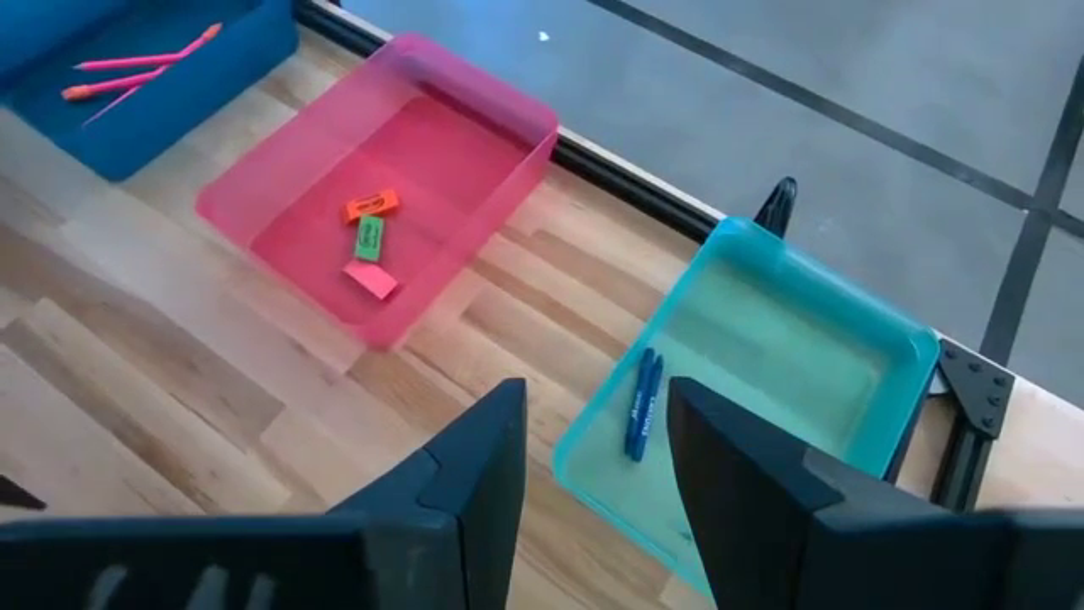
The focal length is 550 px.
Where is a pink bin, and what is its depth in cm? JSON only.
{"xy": [419, 127], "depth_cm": 55.3}
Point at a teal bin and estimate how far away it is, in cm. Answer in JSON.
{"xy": [766, 329], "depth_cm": 47.5}
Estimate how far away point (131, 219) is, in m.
0.49
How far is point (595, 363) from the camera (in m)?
0.46
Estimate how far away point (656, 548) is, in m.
0.39
